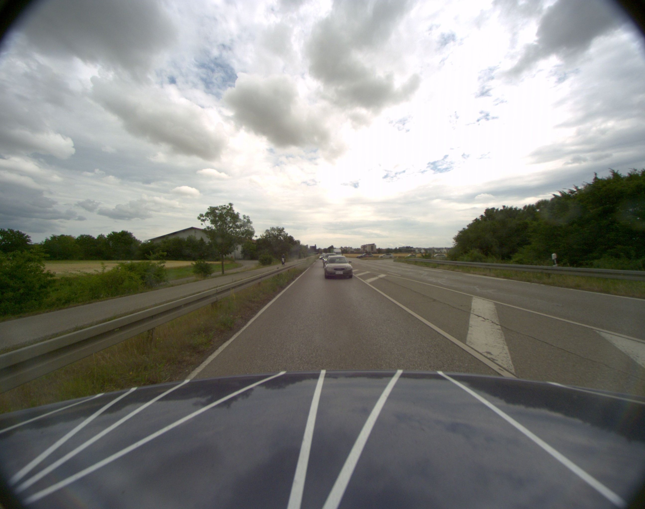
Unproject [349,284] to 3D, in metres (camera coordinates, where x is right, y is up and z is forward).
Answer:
(1.34, -1.48, 12.05)

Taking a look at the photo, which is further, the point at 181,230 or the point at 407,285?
the point at 181,230

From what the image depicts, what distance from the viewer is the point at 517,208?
36.2 metres

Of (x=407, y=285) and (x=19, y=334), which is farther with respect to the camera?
(x=407, y=285)

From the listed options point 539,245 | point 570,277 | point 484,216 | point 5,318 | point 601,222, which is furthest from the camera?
point 484,216

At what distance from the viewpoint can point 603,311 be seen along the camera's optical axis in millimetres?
5822

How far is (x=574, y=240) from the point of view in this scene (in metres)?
14.4

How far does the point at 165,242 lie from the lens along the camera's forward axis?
5952 centimetres

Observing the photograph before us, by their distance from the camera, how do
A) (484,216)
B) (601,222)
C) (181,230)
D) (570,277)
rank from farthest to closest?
(181,230), (484,216), (601,222), (570,277)

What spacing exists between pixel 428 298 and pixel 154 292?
12608mm

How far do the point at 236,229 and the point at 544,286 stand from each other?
68.4ft

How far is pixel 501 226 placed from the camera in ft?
86.9

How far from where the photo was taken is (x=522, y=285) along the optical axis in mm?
10240

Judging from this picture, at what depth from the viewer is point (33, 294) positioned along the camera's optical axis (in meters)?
7.14

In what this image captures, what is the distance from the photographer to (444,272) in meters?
17.5

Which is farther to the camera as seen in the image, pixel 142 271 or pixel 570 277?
pixel 142 271

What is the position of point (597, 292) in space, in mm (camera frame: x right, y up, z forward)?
(9511, -1217, 7879)

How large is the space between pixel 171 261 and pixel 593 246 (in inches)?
2415

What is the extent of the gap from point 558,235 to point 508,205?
2729cm

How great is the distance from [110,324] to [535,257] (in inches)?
1012

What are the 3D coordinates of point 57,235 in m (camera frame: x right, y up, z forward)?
(-67.07, 5.37, 57.09)

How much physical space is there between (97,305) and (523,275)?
18.8m

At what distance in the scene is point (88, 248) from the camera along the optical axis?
58.3 m
